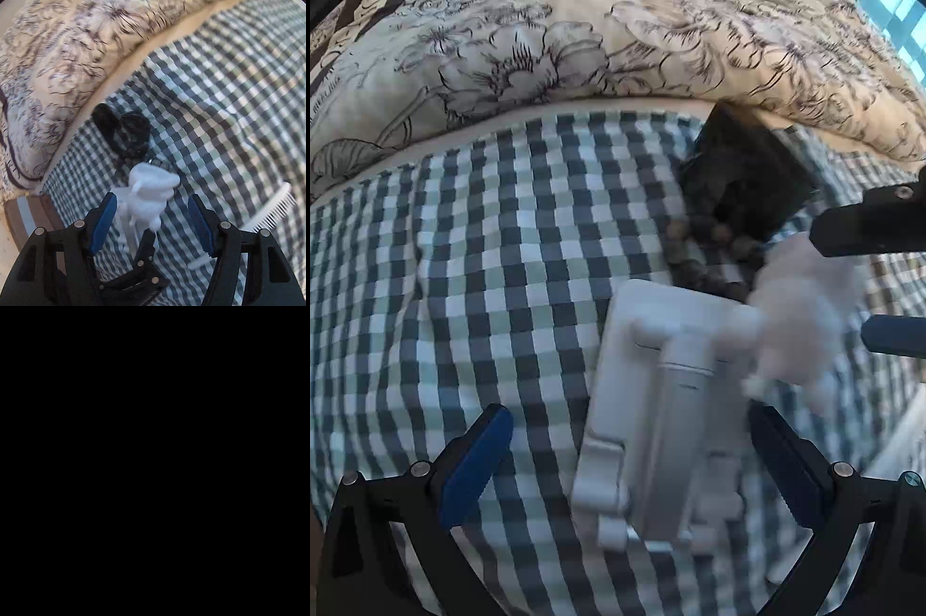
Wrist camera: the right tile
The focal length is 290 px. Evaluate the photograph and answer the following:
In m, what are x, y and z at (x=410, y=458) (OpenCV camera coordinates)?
(-0.091, 0.062, 0.089)

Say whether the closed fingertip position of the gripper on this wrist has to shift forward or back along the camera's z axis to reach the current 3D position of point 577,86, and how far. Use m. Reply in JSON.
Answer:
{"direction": "forward", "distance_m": 0.025}

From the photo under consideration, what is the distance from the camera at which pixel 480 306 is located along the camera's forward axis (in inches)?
4.53

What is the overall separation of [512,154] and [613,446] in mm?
156

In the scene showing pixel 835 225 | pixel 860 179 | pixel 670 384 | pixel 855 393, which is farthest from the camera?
pixel 860 179

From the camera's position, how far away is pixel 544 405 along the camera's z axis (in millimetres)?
106

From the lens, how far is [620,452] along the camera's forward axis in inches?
3.76

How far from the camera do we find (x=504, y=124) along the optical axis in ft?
0.501

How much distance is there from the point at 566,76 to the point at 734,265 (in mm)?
159

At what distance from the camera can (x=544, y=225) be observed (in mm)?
130

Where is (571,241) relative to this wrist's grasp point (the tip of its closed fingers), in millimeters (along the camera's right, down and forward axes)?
(-28, -72, 1)

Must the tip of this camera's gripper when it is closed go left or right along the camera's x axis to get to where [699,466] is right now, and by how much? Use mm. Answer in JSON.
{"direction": "right", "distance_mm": 22}

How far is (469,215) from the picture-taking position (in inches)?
5.08

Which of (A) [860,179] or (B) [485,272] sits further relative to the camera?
(A) [860,179]

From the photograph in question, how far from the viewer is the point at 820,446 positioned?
0.352ft

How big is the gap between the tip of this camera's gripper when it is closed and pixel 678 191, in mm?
106

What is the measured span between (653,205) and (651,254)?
2.8 centimetres

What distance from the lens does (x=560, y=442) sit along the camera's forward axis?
102mm

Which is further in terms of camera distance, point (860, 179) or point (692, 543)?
point (860, 179)

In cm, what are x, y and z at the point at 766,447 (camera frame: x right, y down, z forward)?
(5.3, 5.0, 8.7)

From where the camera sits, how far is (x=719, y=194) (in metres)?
0.132

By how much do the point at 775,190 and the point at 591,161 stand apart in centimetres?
9.5

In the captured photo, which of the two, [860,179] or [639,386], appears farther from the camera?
[860,179]

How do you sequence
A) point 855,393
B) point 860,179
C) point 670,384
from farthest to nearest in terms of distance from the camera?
point 860,179
point 855,393
point 670,384

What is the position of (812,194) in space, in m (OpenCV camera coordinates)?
(0.087, -0.053, 0.103)

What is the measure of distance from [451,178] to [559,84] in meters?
0.092

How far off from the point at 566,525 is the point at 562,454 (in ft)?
0.099
